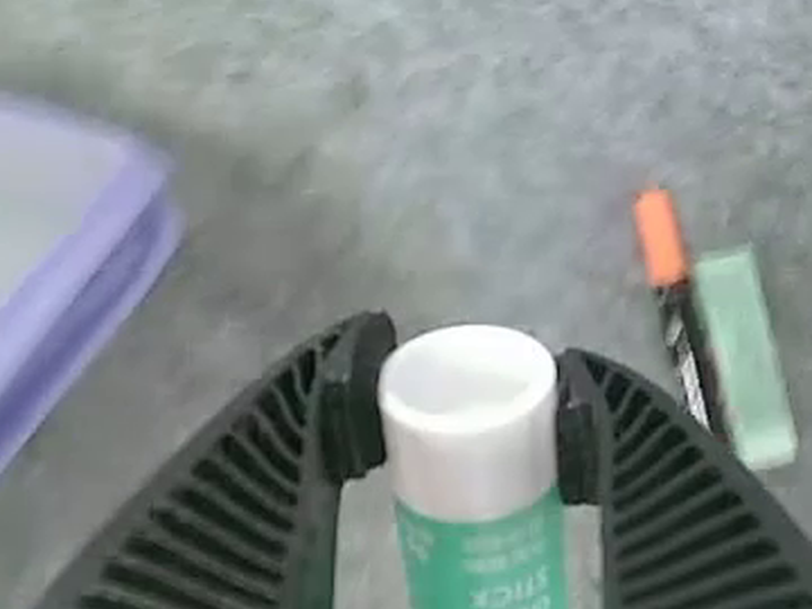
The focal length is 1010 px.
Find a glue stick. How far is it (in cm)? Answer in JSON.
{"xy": [465, 391], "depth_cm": 12.0}
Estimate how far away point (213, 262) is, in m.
0.28
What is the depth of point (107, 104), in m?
0.28
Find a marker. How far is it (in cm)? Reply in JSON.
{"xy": [666, 267], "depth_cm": 29.5}
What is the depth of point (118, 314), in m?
0.27
